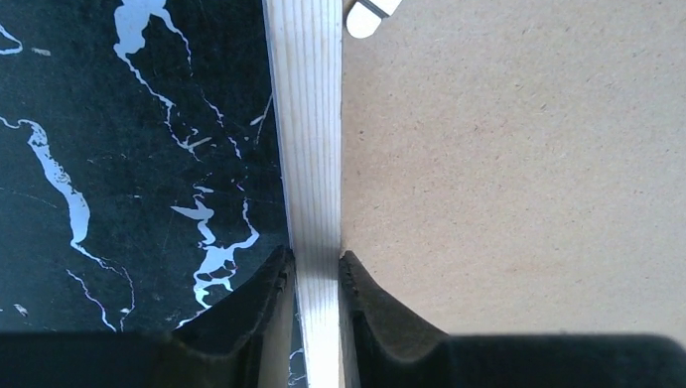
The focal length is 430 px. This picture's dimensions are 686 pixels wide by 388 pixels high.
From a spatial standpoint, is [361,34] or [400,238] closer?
[361,34]

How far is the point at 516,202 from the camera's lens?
154 millimetres

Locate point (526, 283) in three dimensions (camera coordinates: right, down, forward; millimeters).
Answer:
(82, 40, 196)

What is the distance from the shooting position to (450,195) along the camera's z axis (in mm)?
144

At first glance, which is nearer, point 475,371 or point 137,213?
point 475,371

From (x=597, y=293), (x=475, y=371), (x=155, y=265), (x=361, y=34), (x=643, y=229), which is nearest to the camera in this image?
(x=475, y=371)

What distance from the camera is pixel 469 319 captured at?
210mm

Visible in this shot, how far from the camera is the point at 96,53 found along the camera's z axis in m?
0.10

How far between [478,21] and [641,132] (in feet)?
0.26

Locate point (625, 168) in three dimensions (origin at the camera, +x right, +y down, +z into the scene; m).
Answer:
(0.098, -0.009, 0.153)

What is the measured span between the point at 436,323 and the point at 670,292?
0.13 metres

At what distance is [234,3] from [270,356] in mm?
78

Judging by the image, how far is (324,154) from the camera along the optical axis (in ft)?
0.38

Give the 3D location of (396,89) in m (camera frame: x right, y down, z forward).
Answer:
(0.014, -0.027, 0.112)

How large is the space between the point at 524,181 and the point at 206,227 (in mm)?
109

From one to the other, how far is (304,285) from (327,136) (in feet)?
0.21

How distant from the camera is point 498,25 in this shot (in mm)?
106

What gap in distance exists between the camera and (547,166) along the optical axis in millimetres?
144

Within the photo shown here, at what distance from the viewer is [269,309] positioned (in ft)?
0.29

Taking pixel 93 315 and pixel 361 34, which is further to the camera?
pixel 93 315

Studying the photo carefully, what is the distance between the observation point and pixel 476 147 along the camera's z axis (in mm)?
132

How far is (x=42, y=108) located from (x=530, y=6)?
123 mm

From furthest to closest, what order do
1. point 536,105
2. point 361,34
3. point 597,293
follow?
point 597,293
point 536,105
point 361,34
